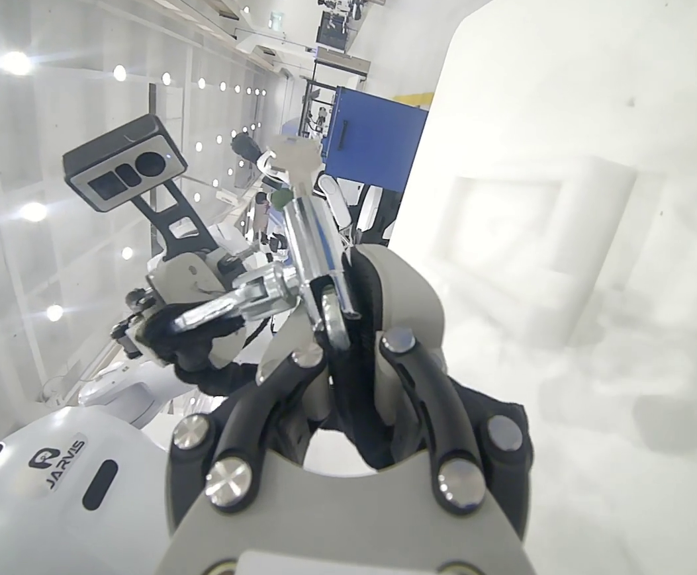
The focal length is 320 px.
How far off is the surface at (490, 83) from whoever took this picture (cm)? 46.4 centimeters.
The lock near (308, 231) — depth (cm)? 11.0 centimeters.
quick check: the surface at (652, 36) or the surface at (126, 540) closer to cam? The surface at (652, 36).
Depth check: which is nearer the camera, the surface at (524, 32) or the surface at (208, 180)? The surface at (524, 32).
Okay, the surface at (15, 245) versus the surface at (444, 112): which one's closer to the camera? The surface at (444, 112).
